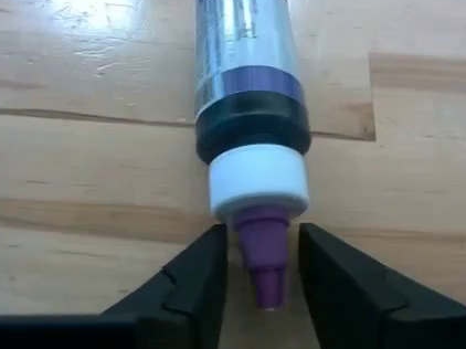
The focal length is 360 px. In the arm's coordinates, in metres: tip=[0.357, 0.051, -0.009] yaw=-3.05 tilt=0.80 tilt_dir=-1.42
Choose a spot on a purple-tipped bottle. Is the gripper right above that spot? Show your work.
Purple-tipped bottle: pixel (247, 106)
Going straight down, the gripper lands at: (273, 244)
Offset right in the image ≈ -0.006 m
Offset up in the image ≈ 0.029 m
Image right, in the arm's axes = (cos(yaw), sin(yaw)) = (cos(-3.05), sin(-3.05)) = (-0.996, -0.091)
Image up, in the arm's axes = (-sin(yaw), cos(yaw)) = (0.091, -0.996)
Move = offset right × image right + offset up × image up = -0.006 × (-0.996, -0.091) + 0.029 × (0.091, -0.996) = (0.009, -0.028) m
New position = tip + move = (0.357, 0.051) + (0.009, -0.028) = (0.366, 0.023) m
Length of the move = √(0.009² + (-0.028)²) = 0.029 m
Lined up (within 0.02 m)? 0.029 ≥ 0.02, so no
